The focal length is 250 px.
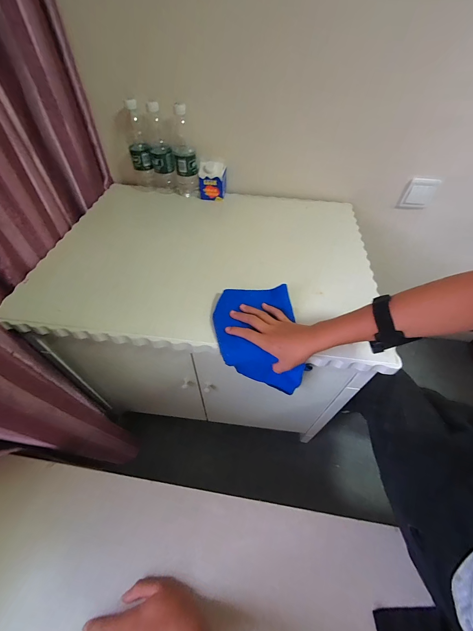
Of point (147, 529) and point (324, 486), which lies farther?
point (324, 486)

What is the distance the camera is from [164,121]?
0.704 meters

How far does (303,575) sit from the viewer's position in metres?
0.393

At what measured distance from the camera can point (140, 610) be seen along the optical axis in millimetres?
345

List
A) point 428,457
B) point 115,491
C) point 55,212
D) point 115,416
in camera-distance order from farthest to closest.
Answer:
1. point 115,416
2. point 55,212
3. point 115,491
4. point 428,457

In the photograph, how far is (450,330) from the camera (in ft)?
1.047

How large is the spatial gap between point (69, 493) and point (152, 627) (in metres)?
0.244

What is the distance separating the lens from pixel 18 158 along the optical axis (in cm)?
52.9

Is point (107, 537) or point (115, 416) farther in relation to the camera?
point (115, 416)

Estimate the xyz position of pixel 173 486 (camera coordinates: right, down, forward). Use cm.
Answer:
(-11.7, 31.7, 46.4)

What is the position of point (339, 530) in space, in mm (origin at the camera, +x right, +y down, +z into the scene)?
(177, 369, 426)

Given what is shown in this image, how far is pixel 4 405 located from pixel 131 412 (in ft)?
1.852

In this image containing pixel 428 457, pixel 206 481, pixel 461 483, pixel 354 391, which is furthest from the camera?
pixel 206 481

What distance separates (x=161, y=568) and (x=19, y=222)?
2.372ft

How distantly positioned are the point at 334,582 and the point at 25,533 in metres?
0.498

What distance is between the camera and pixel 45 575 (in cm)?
37.9

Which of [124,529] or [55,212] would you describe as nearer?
[124,529]

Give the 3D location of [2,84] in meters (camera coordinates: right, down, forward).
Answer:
(-0.480, -0.473, 0.536)

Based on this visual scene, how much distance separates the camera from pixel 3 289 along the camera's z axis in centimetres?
54.8

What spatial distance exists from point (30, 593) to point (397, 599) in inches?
21.37

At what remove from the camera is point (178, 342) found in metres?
0.479

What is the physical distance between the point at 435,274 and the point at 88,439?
49.33 inches

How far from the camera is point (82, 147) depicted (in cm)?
69.9
